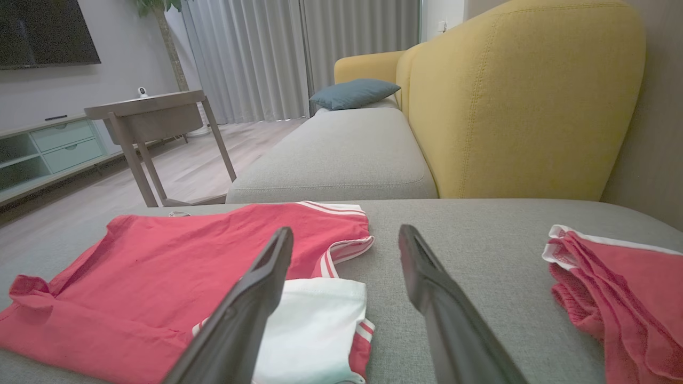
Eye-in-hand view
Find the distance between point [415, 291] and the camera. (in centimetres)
Approximately 8.4 centimetres.
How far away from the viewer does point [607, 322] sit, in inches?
Approximately 6.5 inches.
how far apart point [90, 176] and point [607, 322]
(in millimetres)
Approximately 3132 millimetres.
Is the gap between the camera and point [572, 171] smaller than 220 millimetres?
No.
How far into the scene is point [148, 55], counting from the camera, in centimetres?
Approximately 279.6 centimetres.
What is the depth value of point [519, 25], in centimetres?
Approximately 41.1 centimetres.
